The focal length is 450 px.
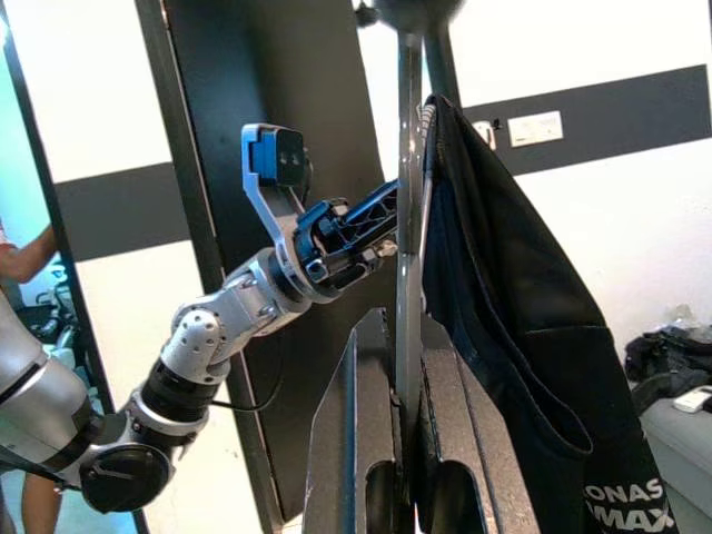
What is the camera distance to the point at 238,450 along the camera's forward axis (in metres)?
1.15

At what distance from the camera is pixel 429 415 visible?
0.232 feet

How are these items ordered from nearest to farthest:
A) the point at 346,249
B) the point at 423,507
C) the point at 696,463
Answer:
1. the point at 423,507
2. the point at 346,249
3. the point at 696,463

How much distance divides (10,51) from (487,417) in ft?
4.55

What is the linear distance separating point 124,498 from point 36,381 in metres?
0.12

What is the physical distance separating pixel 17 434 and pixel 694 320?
126.7cm

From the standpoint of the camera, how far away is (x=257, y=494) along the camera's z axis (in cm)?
115.6

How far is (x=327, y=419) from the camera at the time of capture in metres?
0.07

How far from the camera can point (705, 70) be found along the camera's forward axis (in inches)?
45.07

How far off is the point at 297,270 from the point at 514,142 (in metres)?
1.00

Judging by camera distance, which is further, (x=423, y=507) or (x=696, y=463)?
(x=696, y=463)

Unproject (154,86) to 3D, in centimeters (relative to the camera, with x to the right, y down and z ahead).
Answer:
(-49.3, -43.3, 108.6)

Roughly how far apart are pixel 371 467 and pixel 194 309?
30.6cm

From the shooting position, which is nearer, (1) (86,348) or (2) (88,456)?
(2) (88,456)

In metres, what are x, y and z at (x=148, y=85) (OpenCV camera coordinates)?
(-0.505, -0.435, 1.082)

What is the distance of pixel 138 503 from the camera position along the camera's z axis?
36.4cm

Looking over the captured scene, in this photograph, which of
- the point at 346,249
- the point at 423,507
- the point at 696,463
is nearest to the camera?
the point at 423,507

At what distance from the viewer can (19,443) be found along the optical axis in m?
0.31

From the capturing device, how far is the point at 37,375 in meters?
0.31

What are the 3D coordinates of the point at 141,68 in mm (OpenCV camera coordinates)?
(-519, -473, 1078)

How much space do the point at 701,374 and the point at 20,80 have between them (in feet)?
5.70

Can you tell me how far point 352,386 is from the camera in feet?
0.24

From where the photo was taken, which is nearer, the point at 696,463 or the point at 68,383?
the point at 68,383
